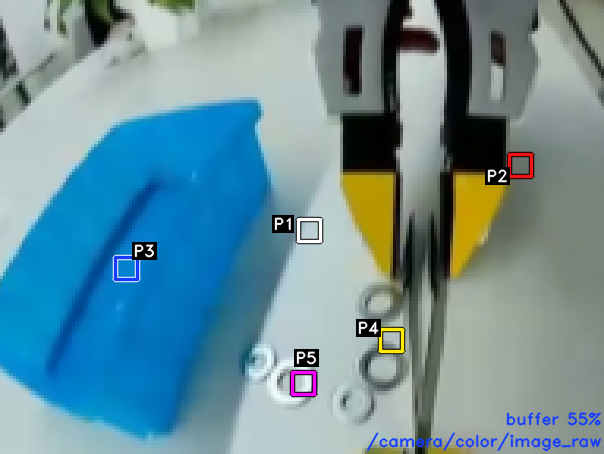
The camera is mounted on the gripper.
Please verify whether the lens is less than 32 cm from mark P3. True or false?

True.

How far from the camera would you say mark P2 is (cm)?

20

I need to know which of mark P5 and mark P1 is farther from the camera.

mark P1

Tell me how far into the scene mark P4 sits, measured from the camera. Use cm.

14

